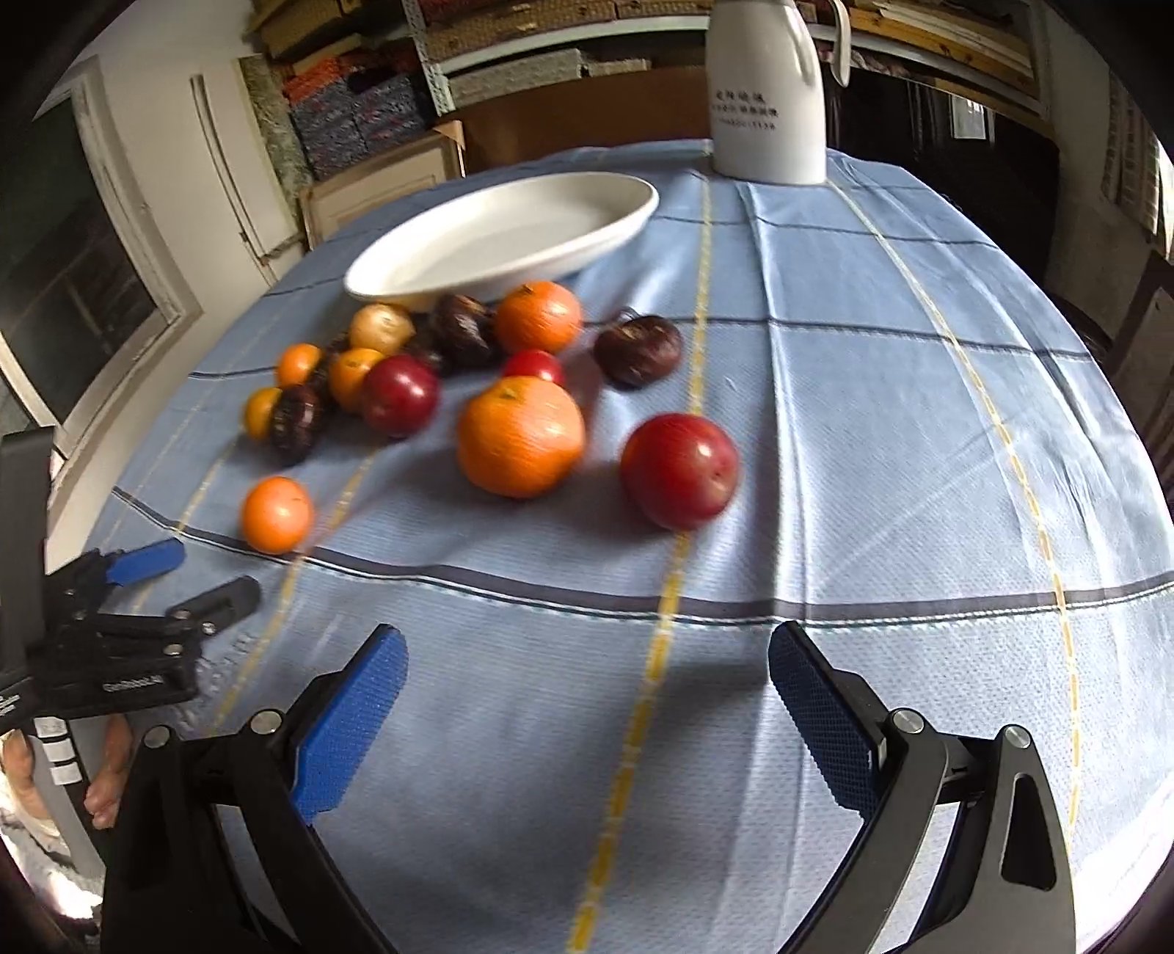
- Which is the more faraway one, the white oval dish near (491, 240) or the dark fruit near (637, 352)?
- the white oval dish
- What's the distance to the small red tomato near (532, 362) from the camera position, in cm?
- approx. 19.0 centimeters
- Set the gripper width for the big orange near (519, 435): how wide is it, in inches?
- approx. 1.9 inches
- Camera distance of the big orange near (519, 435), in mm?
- approx. 150 millimeters
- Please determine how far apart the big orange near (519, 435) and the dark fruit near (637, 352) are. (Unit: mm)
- approx. 75 millimeters
